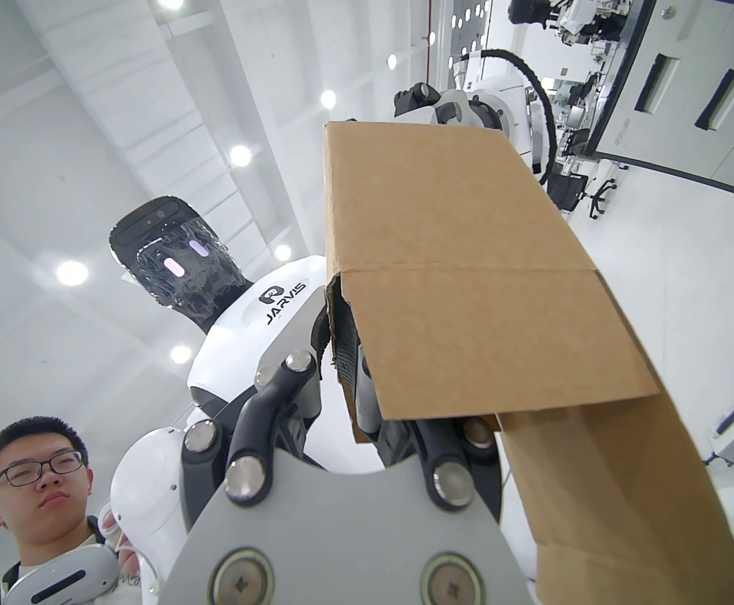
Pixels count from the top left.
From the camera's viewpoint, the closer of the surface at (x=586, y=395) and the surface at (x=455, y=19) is the surface at (x=586, y=395).
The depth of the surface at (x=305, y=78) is 406.6 cm.
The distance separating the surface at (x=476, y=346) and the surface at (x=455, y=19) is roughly 821.4 cm.
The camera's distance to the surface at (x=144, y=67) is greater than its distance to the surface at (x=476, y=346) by 232.8 cm.
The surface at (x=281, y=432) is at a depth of 7.5 cm.
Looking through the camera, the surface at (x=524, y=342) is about 7.4 cm away.
